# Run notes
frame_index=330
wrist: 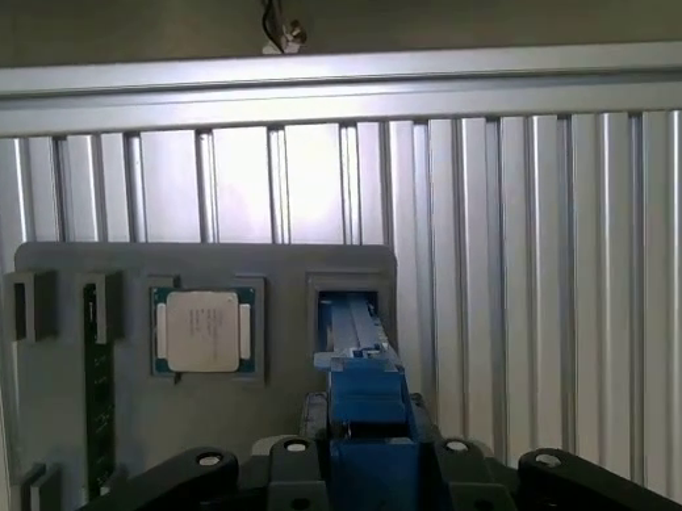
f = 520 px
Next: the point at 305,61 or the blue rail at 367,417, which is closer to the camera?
The blue rail at 367,417 is closer.
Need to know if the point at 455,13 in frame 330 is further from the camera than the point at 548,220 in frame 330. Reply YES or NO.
YES
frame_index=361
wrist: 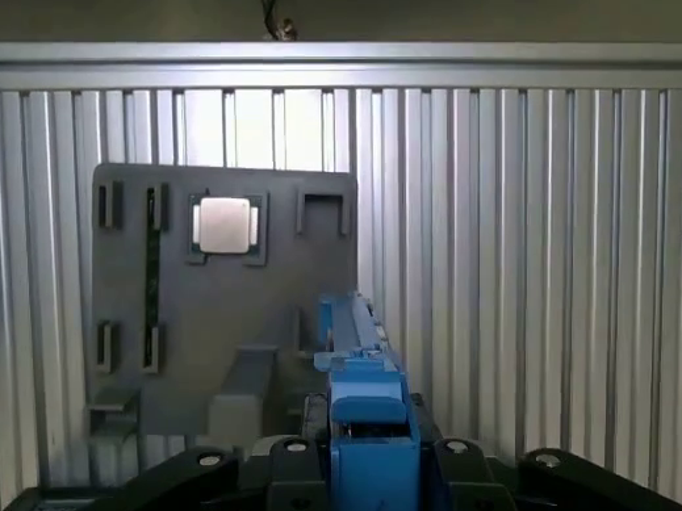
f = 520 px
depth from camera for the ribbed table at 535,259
I'd say 43 cm.
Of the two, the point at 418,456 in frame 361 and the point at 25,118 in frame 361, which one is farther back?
I think the point at 25,118 in frame 361.
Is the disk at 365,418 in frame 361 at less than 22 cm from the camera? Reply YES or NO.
YES
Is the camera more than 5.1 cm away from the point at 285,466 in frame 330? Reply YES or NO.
YES
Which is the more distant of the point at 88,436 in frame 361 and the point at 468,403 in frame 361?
The point at 468,403 in frame 361 sits farther back.
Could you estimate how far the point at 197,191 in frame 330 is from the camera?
I'd say 28 cm.
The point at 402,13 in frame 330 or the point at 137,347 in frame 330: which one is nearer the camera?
Looks like the point at 137,347 in frame 330.
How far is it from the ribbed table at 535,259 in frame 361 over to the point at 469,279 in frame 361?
Approximately 6 cm.
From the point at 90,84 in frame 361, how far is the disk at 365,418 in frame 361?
38 cm
